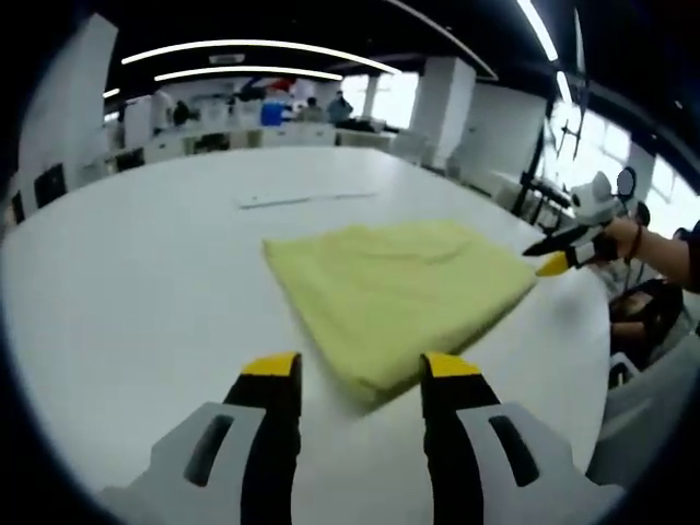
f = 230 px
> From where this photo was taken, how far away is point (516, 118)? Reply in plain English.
3101 mm.
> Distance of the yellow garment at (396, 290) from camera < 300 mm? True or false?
True
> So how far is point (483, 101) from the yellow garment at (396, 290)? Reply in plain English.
That's roughly 5244 mm.
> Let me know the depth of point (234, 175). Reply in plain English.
Close to 486 mm.
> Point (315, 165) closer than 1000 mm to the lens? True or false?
True
